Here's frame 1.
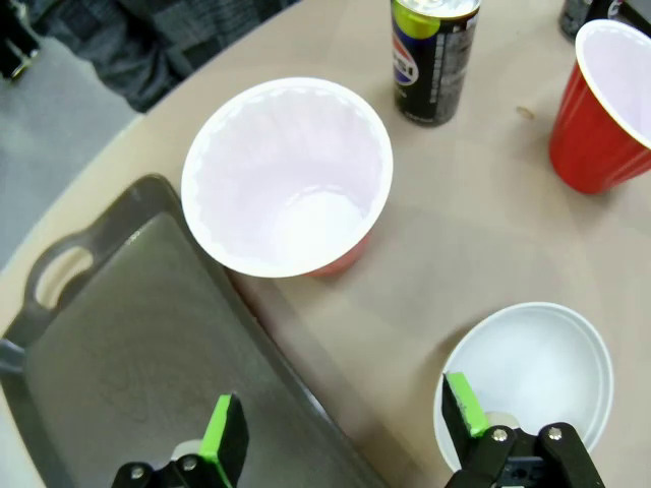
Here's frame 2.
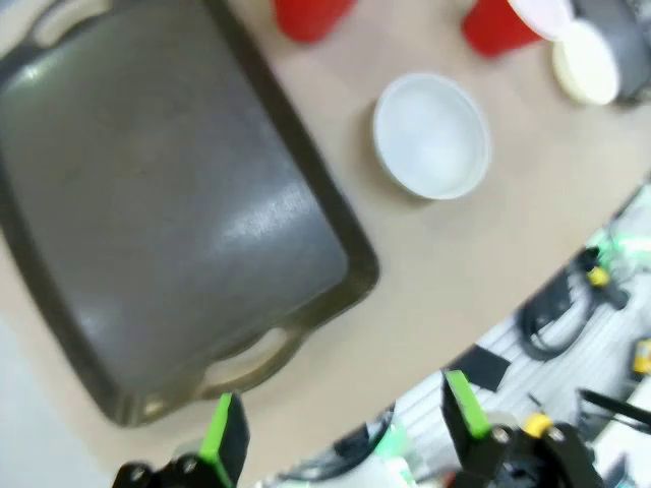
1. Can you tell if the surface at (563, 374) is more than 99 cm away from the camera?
No
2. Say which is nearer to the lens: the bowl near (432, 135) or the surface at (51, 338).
surface at (51, 338)
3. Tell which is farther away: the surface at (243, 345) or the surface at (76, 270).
surface at (243, 345)
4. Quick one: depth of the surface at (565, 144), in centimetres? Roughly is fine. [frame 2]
42
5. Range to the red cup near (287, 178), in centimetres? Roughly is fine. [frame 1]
25
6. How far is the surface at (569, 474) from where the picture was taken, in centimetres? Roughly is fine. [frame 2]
7
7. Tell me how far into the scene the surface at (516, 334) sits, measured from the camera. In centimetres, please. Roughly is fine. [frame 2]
63
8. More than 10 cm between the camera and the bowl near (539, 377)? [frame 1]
Yes
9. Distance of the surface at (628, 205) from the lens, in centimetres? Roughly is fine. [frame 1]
24
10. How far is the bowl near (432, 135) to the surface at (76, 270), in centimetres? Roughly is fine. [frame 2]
34
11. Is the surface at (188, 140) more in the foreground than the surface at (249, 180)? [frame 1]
No
